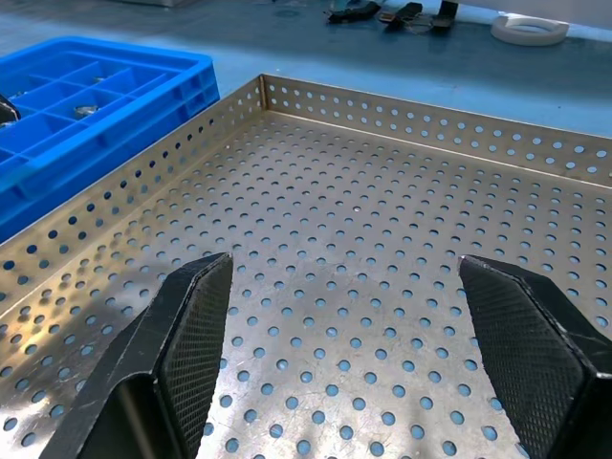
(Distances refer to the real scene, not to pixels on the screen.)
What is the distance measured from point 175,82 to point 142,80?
111 millimetres

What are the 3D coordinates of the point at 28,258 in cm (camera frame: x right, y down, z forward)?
(-17.4, 1.9, 24.1)

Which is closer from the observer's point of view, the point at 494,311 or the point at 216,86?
the point at 494,311

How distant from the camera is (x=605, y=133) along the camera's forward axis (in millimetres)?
357

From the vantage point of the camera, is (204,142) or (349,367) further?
(204,142)

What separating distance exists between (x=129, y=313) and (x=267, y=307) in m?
0.089

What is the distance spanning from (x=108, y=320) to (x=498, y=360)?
0.226m

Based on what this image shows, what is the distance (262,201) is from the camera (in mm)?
308

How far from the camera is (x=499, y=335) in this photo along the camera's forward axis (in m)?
0.083

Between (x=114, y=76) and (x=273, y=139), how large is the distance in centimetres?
19.7

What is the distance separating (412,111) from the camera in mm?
344

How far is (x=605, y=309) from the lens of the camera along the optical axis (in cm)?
22.4

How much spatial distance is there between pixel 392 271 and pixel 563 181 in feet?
0.592

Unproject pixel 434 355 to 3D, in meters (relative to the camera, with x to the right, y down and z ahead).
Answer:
(0.075, 0.070, 0.209)

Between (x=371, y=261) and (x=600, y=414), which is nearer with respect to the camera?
(x=600, y=414)

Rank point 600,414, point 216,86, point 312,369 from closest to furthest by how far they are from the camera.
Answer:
point 600,414, point 312,369, point 216,86

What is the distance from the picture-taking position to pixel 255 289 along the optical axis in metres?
0.247

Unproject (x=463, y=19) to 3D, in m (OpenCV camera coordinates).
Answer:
(0.269, -0.345, 0.614)

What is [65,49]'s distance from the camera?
458 mm

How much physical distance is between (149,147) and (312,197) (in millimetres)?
136

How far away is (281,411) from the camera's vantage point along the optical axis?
0.632 feet

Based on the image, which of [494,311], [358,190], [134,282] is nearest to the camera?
[494,311]

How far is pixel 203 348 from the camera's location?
0.078 metres
